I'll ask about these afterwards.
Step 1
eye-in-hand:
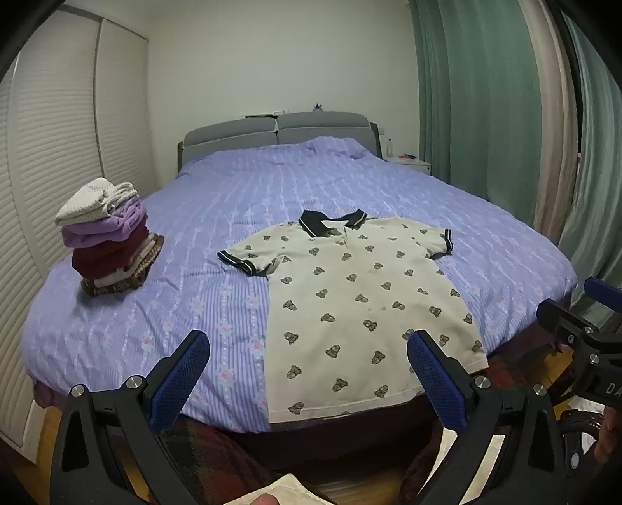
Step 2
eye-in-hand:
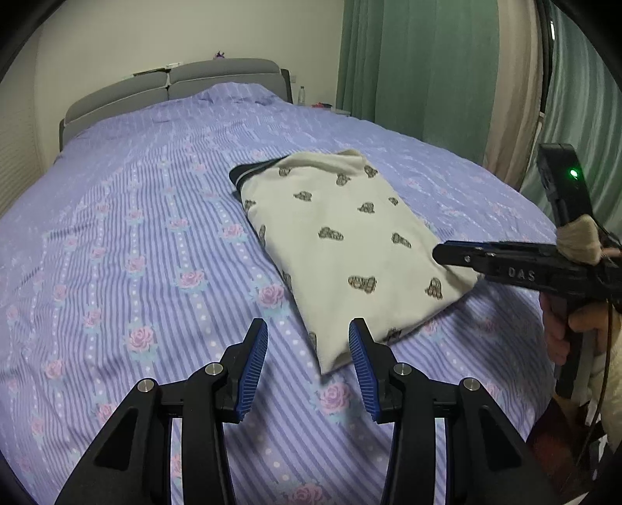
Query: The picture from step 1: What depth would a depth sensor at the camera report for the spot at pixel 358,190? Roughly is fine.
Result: 828 mm.
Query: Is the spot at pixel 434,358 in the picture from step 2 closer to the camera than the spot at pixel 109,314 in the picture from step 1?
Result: Yes.
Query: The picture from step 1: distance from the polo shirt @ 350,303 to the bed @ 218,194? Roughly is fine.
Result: 762 mm.
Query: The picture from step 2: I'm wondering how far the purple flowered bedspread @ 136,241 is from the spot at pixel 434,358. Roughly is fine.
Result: 296 mm.
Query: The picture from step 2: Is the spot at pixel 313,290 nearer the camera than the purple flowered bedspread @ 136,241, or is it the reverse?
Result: The spot at pixel 313,290.
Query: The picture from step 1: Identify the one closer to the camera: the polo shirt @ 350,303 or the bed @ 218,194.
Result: The polo shirt.
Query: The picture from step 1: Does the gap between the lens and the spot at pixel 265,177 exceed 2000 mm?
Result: No.
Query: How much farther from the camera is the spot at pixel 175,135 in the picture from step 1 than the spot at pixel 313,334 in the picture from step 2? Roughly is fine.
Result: 1806 mm.
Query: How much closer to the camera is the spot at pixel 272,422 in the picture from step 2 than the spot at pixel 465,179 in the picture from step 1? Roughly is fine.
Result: 1499 mm.
